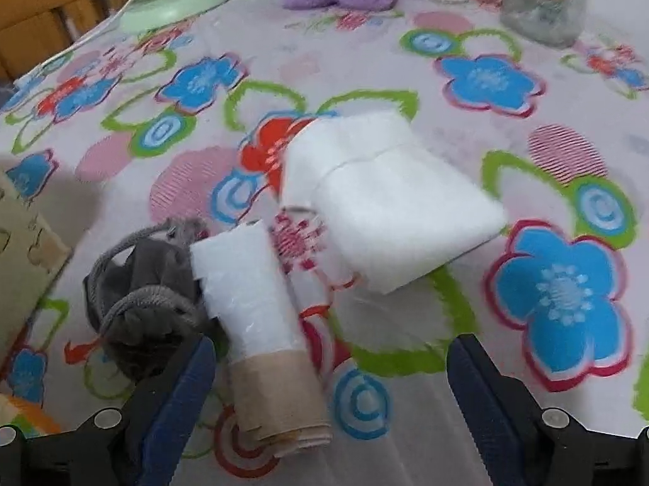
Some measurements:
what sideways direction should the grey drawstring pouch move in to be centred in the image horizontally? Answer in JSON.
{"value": "right"}
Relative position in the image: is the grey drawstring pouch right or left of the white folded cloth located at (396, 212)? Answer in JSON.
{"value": "left"}
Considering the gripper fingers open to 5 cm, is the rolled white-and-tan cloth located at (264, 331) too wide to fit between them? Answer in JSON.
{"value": false}
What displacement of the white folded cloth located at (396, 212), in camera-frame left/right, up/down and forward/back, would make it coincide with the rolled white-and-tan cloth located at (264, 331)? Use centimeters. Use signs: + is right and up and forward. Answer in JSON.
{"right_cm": -5.0, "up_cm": -4.4, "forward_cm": -1.9}
